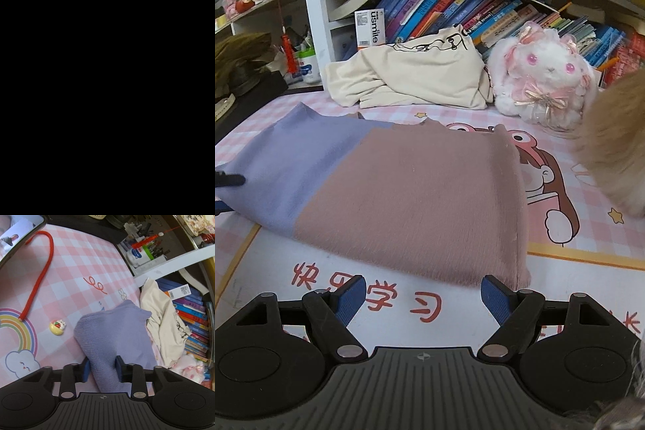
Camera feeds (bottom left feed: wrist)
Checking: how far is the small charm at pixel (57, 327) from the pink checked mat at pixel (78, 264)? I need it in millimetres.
141 millimeters.
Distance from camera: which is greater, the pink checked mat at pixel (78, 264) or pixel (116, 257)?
Pixel (116, 257).
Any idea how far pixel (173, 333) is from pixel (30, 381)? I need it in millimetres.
484 millimeters.
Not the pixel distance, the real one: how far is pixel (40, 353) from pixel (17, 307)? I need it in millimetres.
58 millimeters.
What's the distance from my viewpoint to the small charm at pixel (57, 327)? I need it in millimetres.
140 millimeters.
